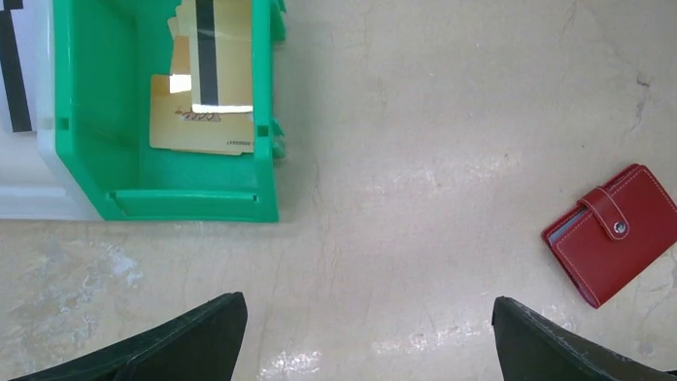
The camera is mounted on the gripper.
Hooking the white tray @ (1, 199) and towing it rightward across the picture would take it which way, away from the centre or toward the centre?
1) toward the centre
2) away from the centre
1)
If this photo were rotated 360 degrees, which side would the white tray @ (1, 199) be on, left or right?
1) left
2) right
1)
